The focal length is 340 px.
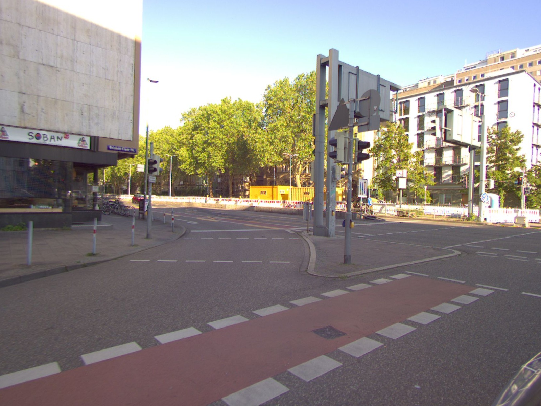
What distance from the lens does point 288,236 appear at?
44.1ft

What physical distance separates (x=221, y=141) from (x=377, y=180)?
100 ft

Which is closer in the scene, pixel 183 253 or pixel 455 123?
pixel 183 253

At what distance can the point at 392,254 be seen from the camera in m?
9.13

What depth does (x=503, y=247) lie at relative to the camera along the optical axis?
428 inches

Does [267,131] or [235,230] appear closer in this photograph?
[235,230]

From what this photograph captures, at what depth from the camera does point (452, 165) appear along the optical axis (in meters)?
50.7

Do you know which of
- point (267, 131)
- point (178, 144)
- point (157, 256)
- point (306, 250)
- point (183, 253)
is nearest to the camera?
point (157, 256)

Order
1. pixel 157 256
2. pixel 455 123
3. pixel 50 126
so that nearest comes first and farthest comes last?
1. pixel 157 256
2. pixel 50 126
3. pixel 455 123

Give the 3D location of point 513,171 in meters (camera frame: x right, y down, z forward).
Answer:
(28.90, -3.62, 40.51)

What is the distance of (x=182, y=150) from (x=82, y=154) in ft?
195

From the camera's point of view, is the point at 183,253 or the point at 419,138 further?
the point at 419,138

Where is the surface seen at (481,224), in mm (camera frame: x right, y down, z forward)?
(12737, 1236, 20565)

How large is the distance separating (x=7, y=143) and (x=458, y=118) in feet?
73.7

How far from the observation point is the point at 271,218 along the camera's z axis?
23926 mm

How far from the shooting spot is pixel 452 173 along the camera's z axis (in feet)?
166

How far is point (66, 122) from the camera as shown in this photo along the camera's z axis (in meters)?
12.6

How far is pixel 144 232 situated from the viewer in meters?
13.3

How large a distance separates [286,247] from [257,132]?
41.8 m

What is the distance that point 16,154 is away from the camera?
11.7 meters

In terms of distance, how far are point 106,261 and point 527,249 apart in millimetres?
12296

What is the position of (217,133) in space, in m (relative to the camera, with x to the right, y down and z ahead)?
(-10.20, -12.78, 64.06)

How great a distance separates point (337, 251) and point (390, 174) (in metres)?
39.9
